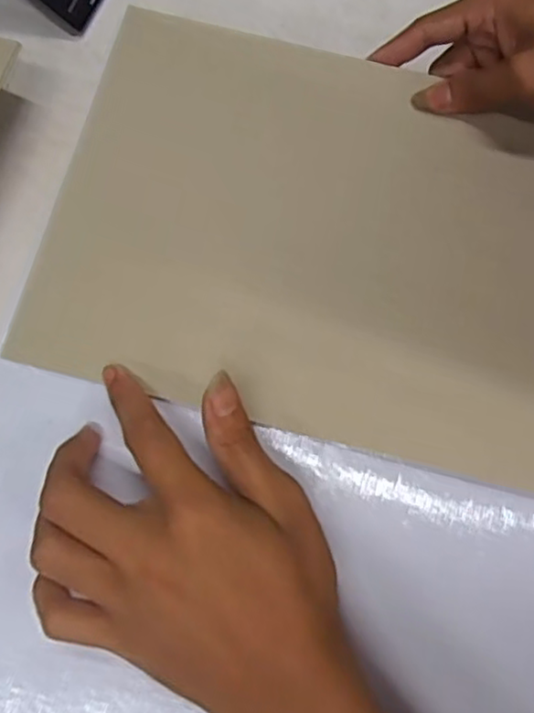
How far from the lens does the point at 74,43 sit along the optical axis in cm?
43.8

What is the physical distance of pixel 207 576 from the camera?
0.944 ft

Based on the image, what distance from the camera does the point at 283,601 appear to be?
285 millimetres

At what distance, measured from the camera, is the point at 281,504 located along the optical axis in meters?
0.299

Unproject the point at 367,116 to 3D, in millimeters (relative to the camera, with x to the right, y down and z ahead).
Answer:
(55, -133, 335)

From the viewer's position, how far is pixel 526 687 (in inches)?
13.17

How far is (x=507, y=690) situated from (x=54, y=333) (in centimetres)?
27.6

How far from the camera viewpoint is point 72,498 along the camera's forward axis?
29.8cm

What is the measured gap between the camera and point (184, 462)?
0.301 meters

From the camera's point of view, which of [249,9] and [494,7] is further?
[249,9]

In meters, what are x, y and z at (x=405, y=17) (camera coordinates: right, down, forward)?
(0.103, -0.253, 0.433)

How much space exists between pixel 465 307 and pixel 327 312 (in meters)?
0.072

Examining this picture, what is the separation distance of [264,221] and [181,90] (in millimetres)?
90

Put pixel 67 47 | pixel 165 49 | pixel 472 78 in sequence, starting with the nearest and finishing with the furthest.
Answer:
pixel 472 78, pixel 165 49, pixel 67 47

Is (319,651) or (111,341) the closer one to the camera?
(319,651)

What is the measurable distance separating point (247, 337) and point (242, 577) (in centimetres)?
10.9

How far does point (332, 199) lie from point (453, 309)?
88 millimetres

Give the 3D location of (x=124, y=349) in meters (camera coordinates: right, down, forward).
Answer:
(-0.071, -0.008, 0.343)

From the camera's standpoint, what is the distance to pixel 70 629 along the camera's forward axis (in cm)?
31.2

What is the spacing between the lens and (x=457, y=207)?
1.098 ft

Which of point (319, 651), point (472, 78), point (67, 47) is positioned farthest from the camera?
point (67, 47)

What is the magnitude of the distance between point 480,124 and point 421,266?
8.9 centimetres

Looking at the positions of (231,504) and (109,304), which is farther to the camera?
(109,304)
